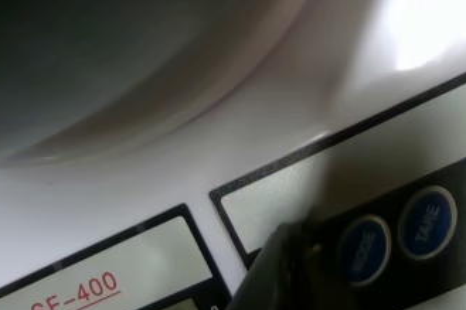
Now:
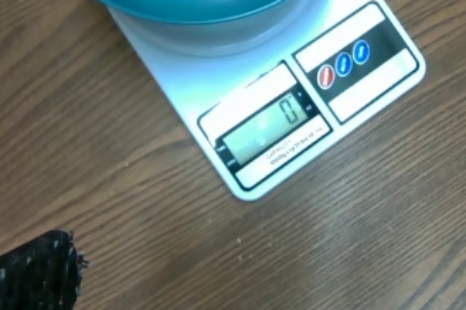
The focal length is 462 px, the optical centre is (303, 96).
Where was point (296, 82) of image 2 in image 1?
[211, 277]
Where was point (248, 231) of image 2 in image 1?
out of view
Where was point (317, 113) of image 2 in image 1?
out of view
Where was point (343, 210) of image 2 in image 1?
out of view
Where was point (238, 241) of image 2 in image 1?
out of view
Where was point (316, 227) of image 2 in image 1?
out of view
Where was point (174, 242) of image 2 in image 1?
out of view
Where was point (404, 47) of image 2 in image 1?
out of view
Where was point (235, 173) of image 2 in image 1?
out of view
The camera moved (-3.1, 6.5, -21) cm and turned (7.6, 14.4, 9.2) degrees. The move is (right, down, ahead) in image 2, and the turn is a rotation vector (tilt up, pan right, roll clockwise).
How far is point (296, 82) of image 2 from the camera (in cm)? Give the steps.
In image 1: (211, 277)
Lens distortion: small
Without the rotation = (211, 277) rotated by (-7.6, -14.4, -9.2) degrees = (112, 396)
Shift in y = 396 - 82 = 314 px
Pixels from centre = 396 - 96 = 300 px
Depth = (focal length * move down - pixels from centre * move ahead) / shift = (462 * 6.5 - 300 * (-21)) / 314 = (3003 - (-6300)) / 314 = 9303 / 314 = 29.6 cm
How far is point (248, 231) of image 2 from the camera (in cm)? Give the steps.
In image 1: out of view, so can't triangulate
Depth ~ 29.6 cm
